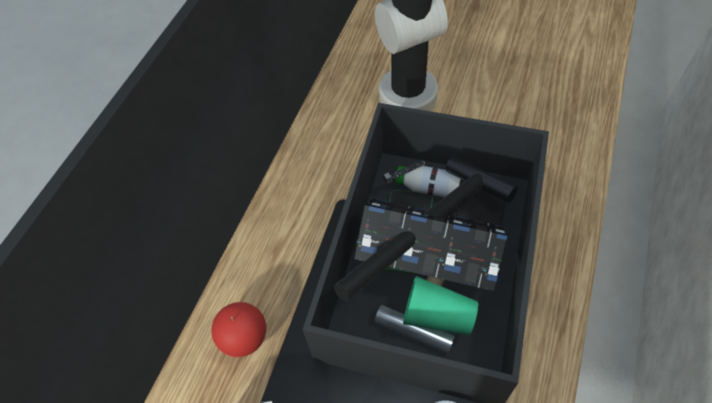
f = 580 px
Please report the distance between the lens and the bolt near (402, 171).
0.908 m
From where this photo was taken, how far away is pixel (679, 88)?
1.888 m
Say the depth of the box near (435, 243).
0.766 m
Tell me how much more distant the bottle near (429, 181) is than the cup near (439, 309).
0.149 m
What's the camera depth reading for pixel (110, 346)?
0.981 m
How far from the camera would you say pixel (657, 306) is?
1.520 m
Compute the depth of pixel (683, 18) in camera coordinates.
2.284 m
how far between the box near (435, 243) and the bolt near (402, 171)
0.178 m
